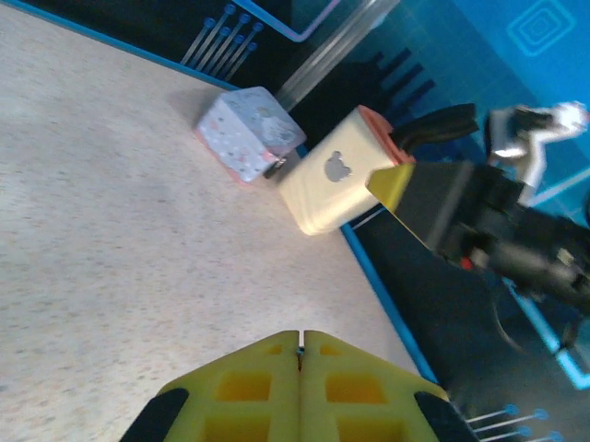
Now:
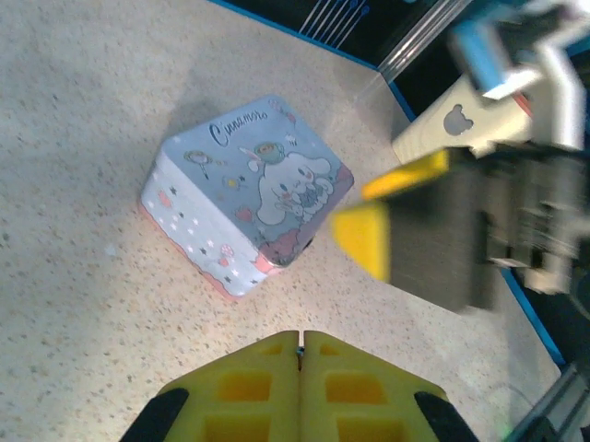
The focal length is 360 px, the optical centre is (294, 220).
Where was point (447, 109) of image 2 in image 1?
[327, 154]
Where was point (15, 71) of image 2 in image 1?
out of view
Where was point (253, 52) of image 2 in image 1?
[118, 87]
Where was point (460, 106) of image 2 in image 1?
[339, 153]
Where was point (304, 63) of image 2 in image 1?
[183, 100]
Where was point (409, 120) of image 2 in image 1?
[300, 156]
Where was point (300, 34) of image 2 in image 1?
[182, 65]
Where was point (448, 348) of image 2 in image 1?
hidden
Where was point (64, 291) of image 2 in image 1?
out of view
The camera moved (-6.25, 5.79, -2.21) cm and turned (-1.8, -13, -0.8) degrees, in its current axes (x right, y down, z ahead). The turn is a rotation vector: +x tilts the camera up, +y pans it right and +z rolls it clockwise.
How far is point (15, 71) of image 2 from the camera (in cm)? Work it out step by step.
Same point in image 1: out of view, so can't triangulate
Estimated depth ≈ 30.2 cm
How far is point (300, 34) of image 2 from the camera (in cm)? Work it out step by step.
Same point in image 1: (182, 65)
Lens distortion: small
Without the rotation = (182, 65) rotated by (1.8, 13, 0.8) degrees = (268, 57)
Shift in x = 268 − 300 = -32 px
Pixels from centre = 268 − 294 = -26 px
Depth = (focal length × move right − pixels from centre × move ahead) / shift = (360 × (-6.25) − (-26) × (-2.21)) / (-32) = (-2250 − 57.46) / (-32) = -2307.46 / (-32) = 72.1 cm
